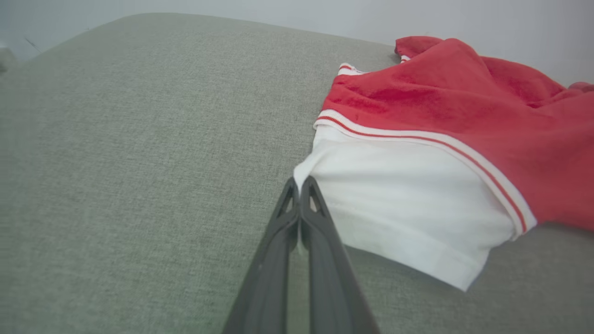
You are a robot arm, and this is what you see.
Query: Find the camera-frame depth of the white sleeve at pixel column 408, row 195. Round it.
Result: 13 cm.
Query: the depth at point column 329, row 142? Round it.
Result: 16 cm.
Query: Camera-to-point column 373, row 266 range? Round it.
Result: 13 cm.
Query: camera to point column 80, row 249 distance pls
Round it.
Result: 11 cm.
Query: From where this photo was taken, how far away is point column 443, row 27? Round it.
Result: 49 cm.
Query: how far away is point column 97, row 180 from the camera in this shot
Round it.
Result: 13 cm.
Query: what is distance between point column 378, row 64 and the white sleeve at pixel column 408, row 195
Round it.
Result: 20 cm.
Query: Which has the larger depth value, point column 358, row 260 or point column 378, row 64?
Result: Point column 378, row 64.
